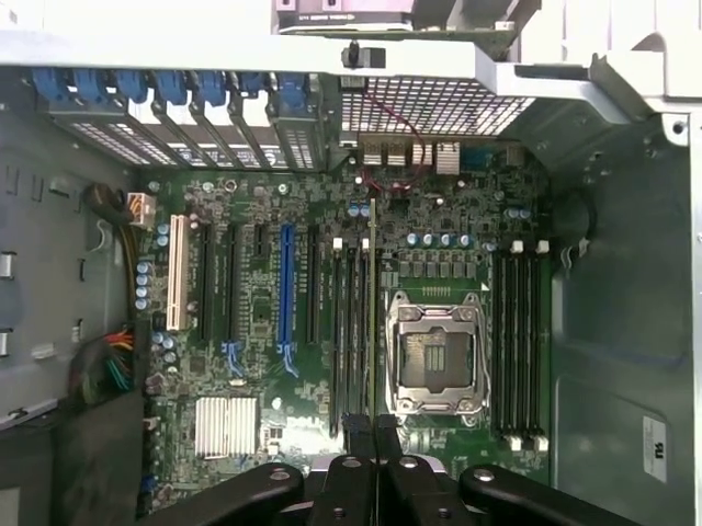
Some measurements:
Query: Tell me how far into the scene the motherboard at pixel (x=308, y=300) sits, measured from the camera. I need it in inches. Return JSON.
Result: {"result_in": 13}
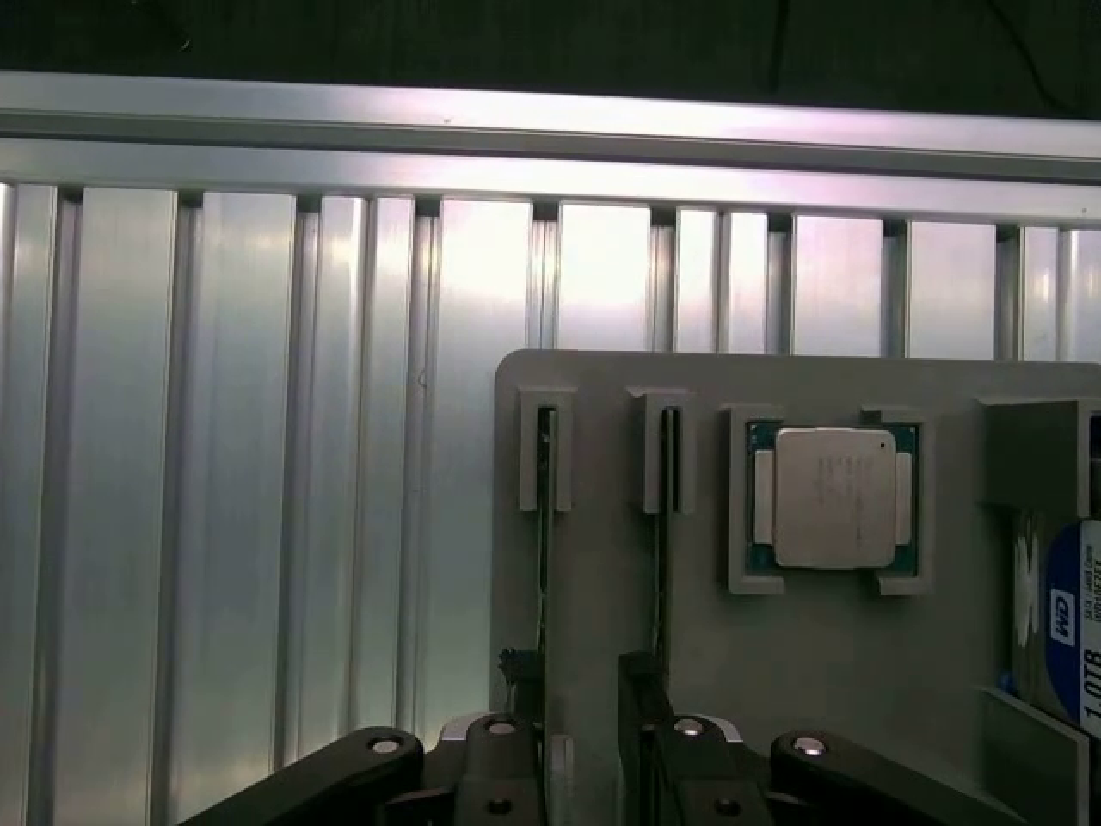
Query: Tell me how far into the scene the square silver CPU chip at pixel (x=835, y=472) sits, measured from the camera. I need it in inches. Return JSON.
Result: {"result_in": 8}
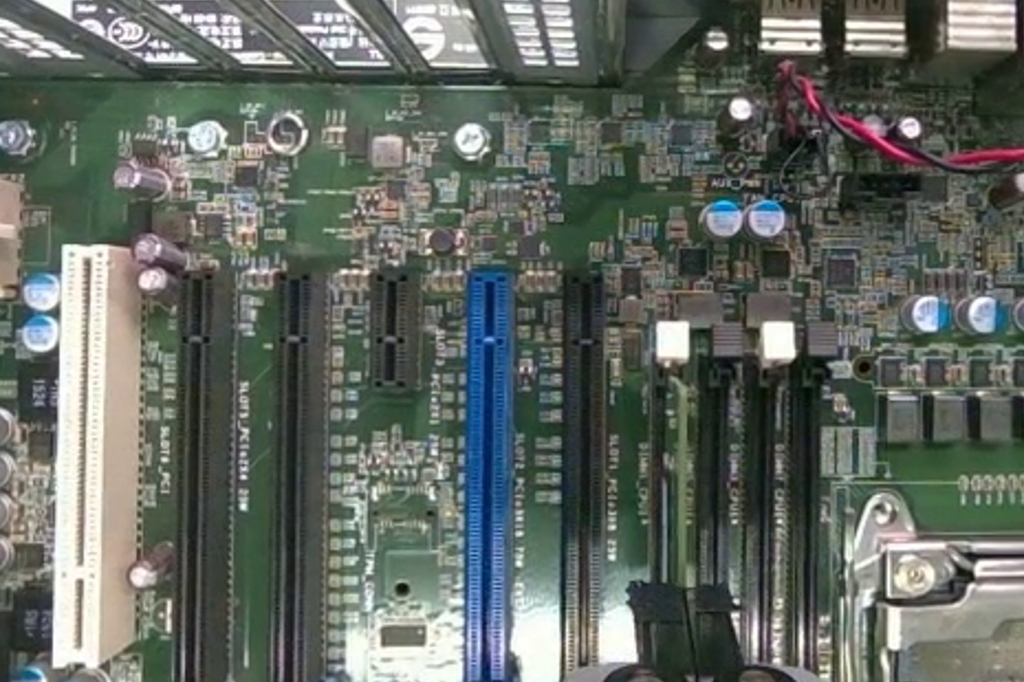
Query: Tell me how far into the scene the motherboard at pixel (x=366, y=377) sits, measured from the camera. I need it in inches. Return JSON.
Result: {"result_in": 8}
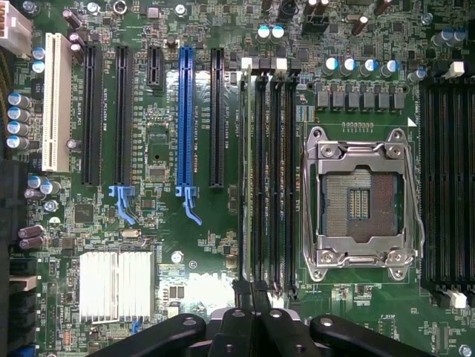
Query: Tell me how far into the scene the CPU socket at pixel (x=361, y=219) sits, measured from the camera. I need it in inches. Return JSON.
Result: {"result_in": 8}
